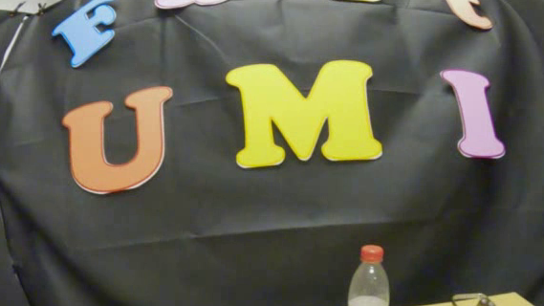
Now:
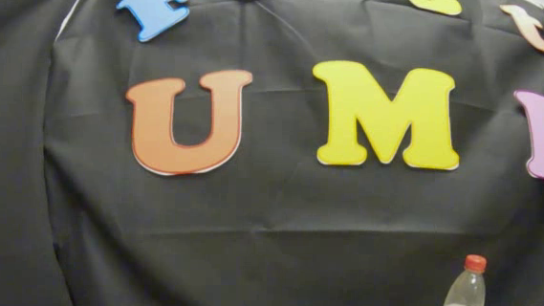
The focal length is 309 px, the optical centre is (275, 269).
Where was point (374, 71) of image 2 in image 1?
[287, 70]
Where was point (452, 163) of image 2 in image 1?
[375, 152]
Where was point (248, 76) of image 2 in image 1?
[168, 92]
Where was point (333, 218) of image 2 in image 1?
[256, 219]
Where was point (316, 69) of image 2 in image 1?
[230, 76]
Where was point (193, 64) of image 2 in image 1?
[120, 84]
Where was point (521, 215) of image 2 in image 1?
[458, 197]
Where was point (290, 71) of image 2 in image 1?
[207, 80]
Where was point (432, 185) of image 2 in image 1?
[356, 177]
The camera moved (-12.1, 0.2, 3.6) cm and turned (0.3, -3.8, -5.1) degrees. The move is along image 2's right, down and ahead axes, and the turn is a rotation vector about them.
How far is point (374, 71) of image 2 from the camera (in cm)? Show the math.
In image 1: (287, 70)
Lens distortion: too large to triangulate
Estimated depth ~ 57.3 cm
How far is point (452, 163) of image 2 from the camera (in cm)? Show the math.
In image 1: (375, 152)
Lens distortion: too large to triangulate
Estimated depth ~ 63.5 cm
